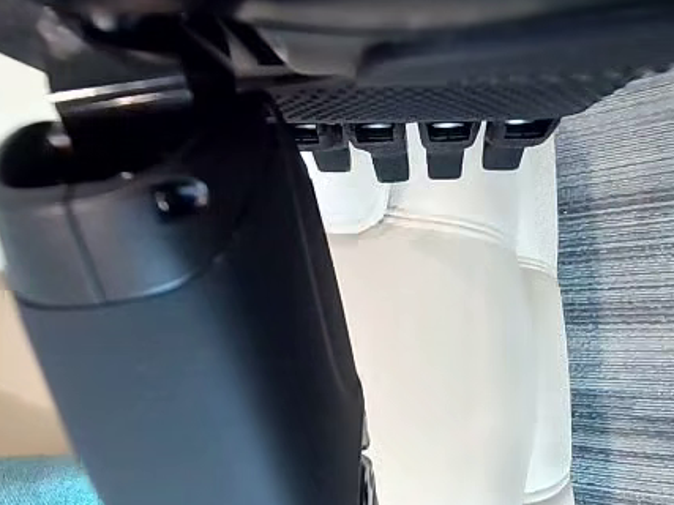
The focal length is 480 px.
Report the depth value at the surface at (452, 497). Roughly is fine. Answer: Approx. 29 centimetres
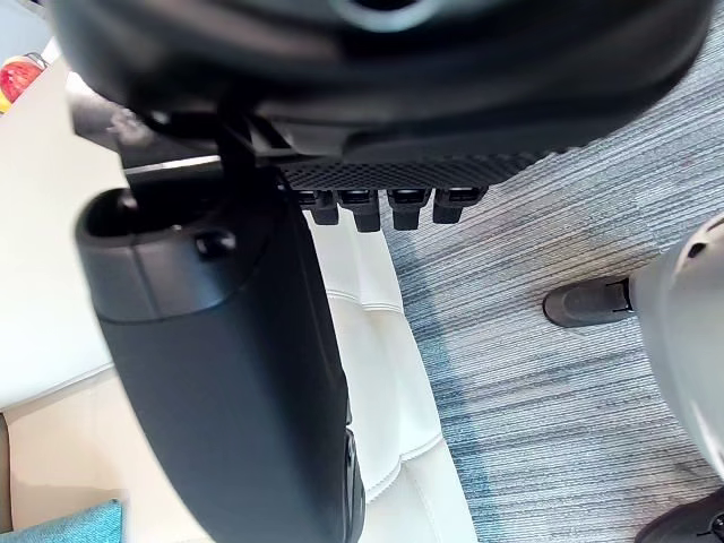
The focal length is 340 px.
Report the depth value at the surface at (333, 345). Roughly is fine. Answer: Approx. 8 centimetres
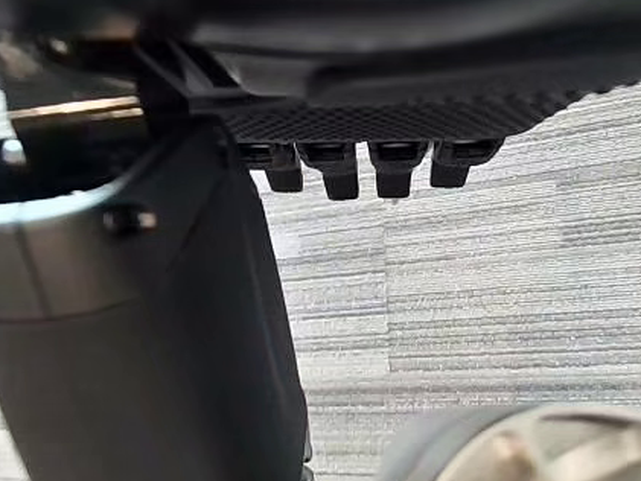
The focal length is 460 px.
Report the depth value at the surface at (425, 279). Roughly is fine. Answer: Approx. 59 centimetres
